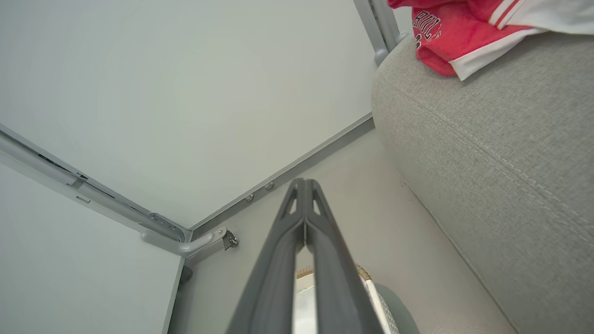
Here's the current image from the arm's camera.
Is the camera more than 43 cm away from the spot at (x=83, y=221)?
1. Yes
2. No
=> 1.
